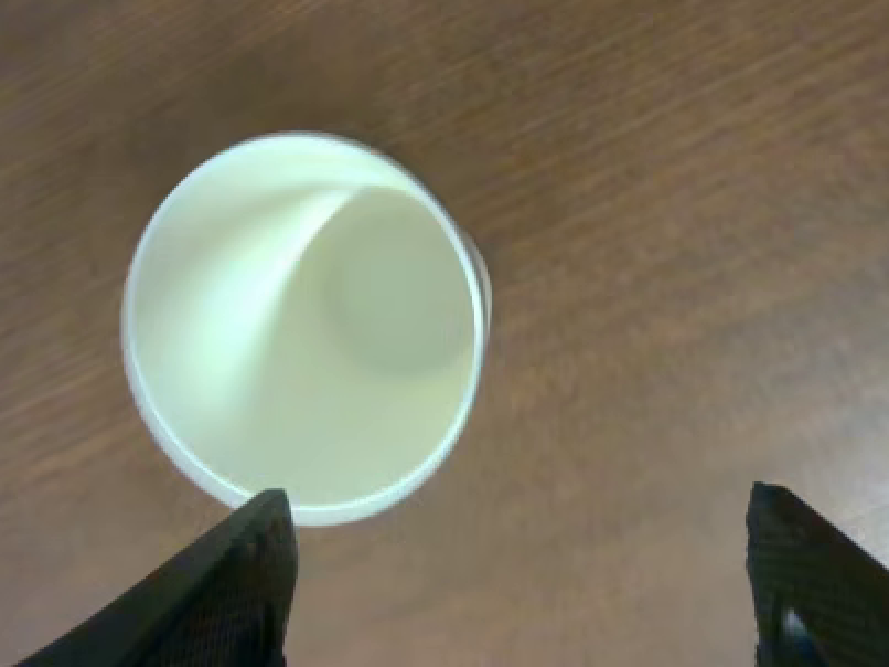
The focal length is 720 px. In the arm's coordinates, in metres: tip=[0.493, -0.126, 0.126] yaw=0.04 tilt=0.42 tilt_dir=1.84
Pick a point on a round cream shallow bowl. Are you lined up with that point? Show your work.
Round cream shallow bowl: at (307, 305)
Going straight down, the gripper lands at: (550, 370)
Offset right in the picture ≈ -0.074 m
Offset up in the picture ≈ 0.020 m
Picture right, in the arm's axes = (cos(yaw), sin(yaw)) = (cos(0.04), sin(0.04)) = (0.999, 0.040)
Picture up, in the arm's axes = (-sin(yaw), cos(yaw)) = (-0.040, 0.999)
Move = offset right · picture right + offset up · picture up = -0.074 · (0.999, 0.040) + 0.020 · (-0.040, 0.999) = (-0.075, 0.017) m
New position = tip + move = (0.493, -0.126) + (-0.075, 0.017) = (0.418, -0.109) m
Distance to move = √((-0.075)² + 0.017²) = 0.077 m
Lined up (within 0.02 m)? 0.077 ≥ 0.02, so no
